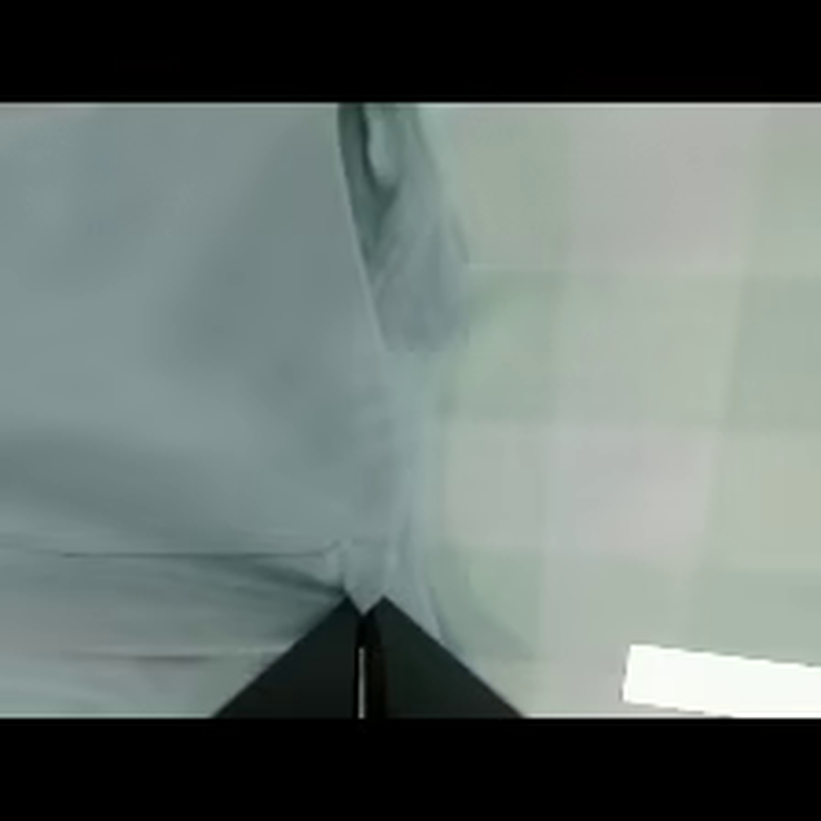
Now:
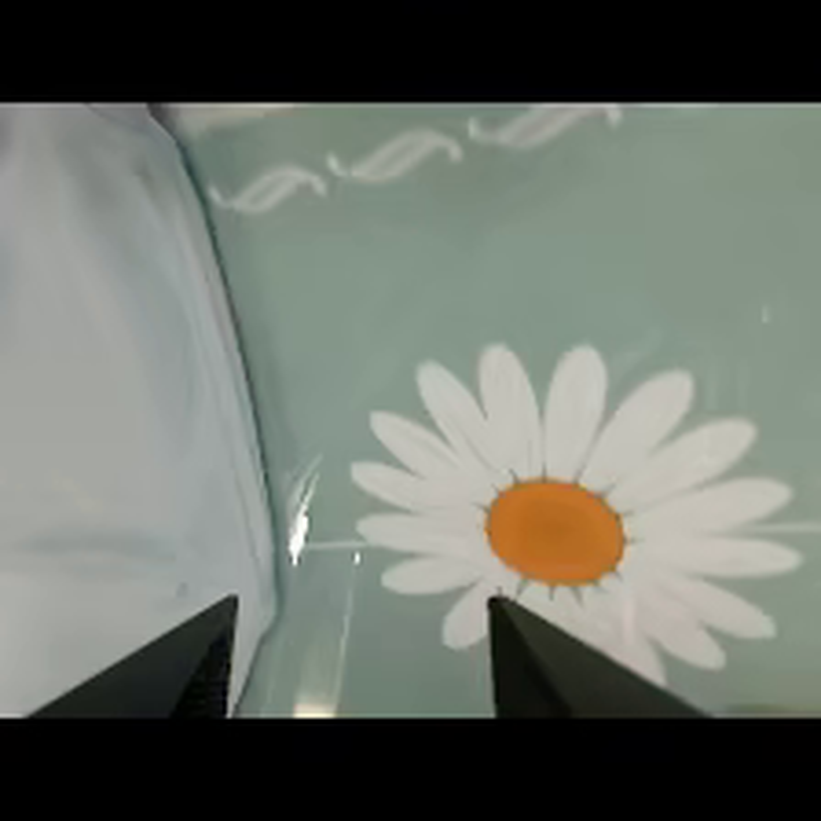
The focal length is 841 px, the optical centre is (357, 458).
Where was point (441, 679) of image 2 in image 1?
out of view
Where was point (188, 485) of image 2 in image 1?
out of view
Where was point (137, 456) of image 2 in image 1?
out of view
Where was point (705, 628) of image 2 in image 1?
out of view
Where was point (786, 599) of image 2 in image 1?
out of view
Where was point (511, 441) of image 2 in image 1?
out of view
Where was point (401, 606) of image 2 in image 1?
out of view
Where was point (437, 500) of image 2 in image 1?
out of view
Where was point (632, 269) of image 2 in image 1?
out of view
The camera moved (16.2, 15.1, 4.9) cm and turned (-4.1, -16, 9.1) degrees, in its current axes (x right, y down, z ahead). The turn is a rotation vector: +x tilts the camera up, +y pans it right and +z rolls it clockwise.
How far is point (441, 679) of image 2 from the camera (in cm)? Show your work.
Match in image 1: out of view, so can't triangulate
Depth by eye ≈ 28.5 cm
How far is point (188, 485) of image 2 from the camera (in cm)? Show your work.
Match in image 1: out of view, so can't triangulate
Depth by eye ≈ 28.0 cm
